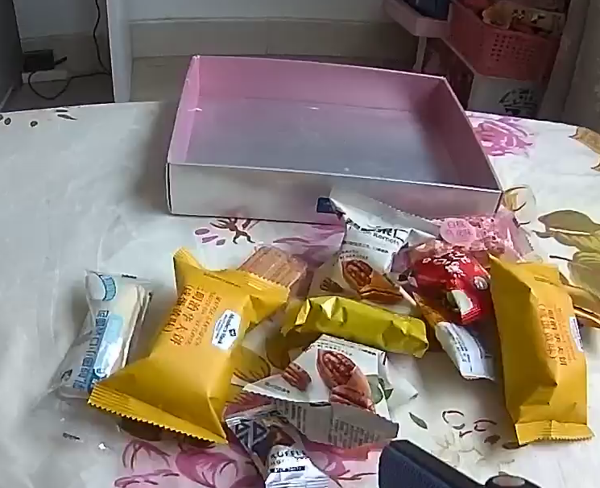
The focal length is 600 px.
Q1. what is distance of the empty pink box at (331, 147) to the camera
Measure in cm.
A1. Depth: 51 cm.

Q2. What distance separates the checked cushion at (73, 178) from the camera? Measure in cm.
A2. I can't see the checked cushion here.

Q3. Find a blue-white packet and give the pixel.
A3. (101, 337)

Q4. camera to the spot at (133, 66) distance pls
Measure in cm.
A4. Roughly 128 cm.

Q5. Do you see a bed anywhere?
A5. no

